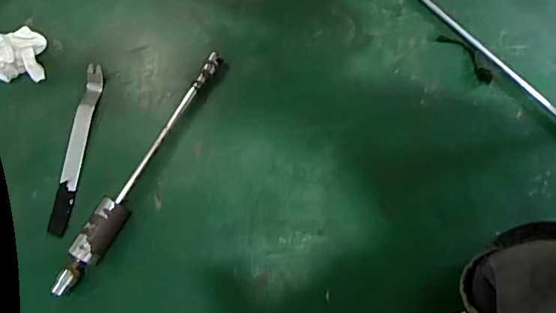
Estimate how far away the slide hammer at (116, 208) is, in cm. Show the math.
Edge pixels: (217, 52), (54, 295)
Physical span across the line of sight ≈ 39.7 cm
Span in the image = √((217 - 54)² + (295 - 52)²) = 293 px
Focal length ≈ 480 px
Depth = focal length · physical span / span in the image = 480 · 39.7 / 293 = 65.0 cm
